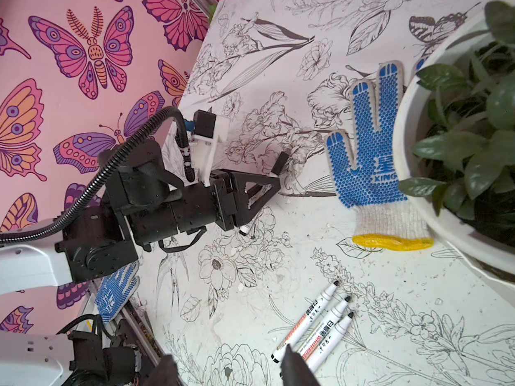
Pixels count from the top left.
[request] To crop the blue-dotted glove at (391, 227) out of the photo while keeping the pen at (314, 311), which edge should you trim from: bottom or top? Return JSON.
[reply] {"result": "top"}
[request] To move the blue-dotted glove at (391, 227) toward the middle of the image, do I slide it left or right? Return JSON.
[reply] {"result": "left"}
[request] To push the blue-dotted glove at (391, 227) off the nearer of the photo's left and right edges, which side of it do I poke, left or right? Return JSON.
[reply] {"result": "left"}
